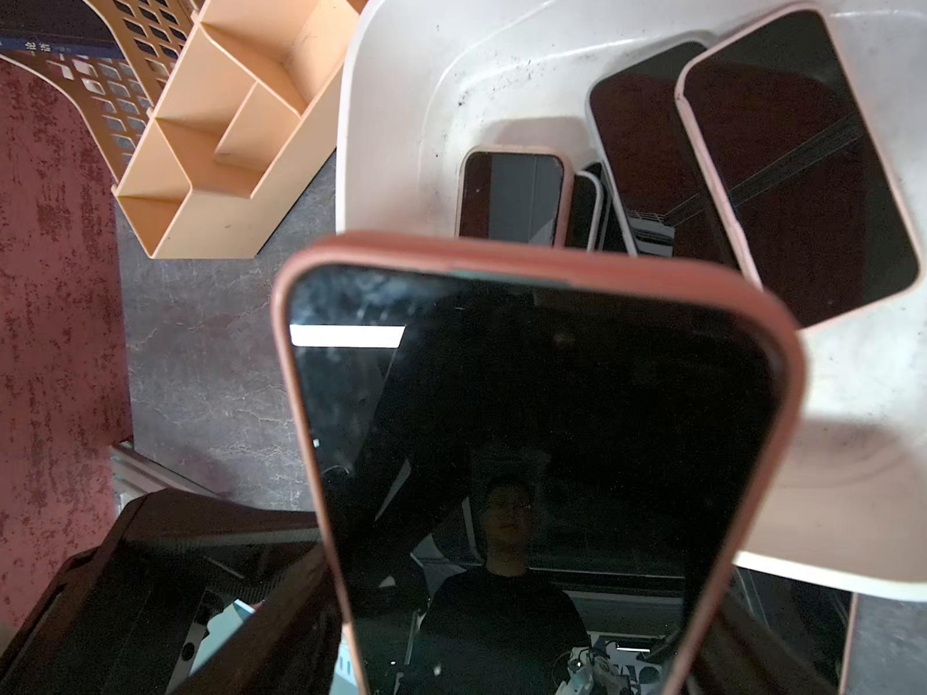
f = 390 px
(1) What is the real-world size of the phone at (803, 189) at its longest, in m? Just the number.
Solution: 0.151
